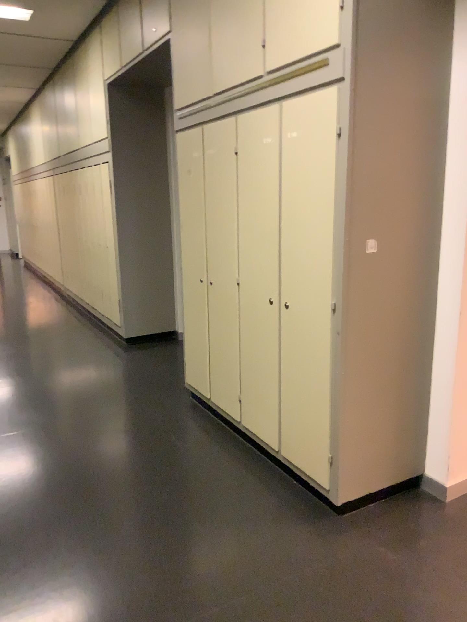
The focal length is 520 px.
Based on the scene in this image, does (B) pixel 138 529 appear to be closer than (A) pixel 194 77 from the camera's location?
Yes

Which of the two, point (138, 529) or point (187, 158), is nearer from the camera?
point (138, 529)

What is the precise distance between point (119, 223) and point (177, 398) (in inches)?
76.6

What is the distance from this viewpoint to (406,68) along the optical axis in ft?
6.71

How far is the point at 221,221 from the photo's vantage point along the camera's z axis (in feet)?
9.54

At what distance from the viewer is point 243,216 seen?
2.68 m

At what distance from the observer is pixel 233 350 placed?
2.95 meters

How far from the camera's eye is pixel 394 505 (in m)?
2.40

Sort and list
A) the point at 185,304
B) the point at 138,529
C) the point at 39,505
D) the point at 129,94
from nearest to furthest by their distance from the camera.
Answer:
the point at 138,529
the point at 39,505
the point at 185,304
the point at 129,94

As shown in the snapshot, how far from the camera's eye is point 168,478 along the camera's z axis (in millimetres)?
2660

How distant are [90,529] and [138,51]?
3239mm

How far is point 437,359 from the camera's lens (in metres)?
2.39

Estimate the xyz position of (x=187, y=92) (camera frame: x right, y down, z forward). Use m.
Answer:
(-0.27, -1.25, 3.04)

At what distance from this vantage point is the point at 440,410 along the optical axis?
7.97 feet

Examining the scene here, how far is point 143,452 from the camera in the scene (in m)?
2.94

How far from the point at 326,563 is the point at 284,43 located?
2.18 meters

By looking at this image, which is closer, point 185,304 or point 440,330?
point 440,330

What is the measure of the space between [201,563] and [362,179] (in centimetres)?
164

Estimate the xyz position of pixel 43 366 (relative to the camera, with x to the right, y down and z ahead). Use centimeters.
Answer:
(-161, 54, 440)

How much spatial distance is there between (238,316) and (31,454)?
142cm

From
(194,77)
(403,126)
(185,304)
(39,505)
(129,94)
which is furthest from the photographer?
(129,94)

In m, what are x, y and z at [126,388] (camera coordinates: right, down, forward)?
(-0.80, 0.64, 3.91)

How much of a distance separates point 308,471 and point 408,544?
51 centimetres
